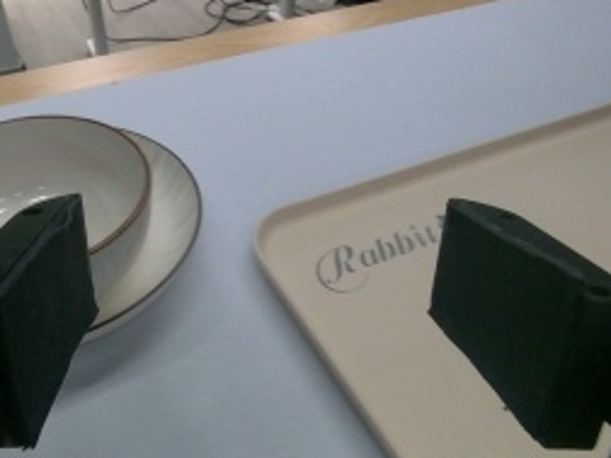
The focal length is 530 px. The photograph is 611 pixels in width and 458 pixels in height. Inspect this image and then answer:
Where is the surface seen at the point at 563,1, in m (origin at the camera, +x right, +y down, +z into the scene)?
(0.288, -0.258, 0.651)

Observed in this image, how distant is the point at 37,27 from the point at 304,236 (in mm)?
2126

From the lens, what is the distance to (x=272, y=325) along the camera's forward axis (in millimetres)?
278

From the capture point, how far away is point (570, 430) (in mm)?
86

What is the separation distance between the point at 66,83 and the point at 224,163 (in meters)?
0.214

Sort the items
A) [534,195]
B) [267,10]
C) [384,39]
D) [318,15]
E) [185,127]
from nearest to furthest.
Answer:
[534,195], [185,127], [384,39], [318,15], [267,10]

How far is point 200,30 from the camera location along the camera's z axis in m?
2.073

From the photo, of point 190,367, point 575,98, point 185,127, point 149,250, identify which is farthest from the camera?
point 575,98

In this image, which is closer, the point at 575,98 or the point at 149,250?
the point at 149,250

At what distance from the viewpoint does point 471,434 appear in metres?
0.245

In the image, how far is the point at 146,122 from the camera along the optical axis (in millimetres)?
405

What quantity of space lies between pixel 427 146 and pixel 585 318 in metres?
0.347

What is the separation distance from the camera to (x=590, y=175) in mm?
399

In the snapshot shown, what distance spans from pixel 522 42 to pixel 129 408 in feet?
1.687

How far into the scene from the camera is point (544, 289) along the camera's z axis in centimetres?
8.6

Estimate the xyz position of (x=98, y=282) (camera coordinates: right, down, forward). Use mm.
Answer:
(-92, 24, 223)

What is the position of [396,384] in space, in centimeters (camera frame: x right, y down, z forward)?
(4.2, 7.4, 25.8)

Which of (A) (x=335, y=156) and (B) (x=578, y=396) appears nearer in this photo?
(B) (x=578, y=396)

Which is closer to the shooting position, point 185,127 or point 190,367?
point 190,367

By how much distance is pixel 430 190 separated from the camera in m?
0.370

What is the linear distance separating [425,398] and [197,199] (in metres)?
0.158

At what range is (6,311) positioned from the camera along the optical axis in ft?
0.224

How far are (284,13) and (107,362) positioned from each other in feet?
6.733
